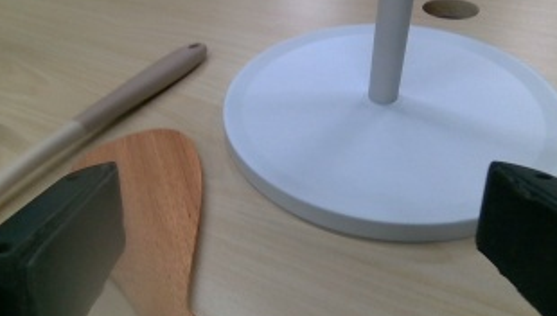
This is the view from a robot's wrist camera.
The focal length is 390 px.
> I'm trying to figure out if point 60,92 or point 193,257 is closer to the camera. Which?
Looks like point 193,257.
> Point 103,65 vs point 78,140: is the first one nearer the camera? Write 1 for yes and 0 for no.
0
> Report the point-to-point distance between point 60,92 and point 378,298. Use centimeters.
The distance is about 27.9 cm.
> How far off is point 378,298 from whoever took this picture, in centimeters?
Depth: 16.4 cm.
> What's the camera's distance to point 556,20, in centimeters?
Roughly 33.5 cm.
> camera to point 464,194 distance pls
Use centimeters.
18.7 cm from the camera.
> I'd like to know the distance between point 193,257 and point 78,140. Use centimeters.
Just about 12.5 cm.
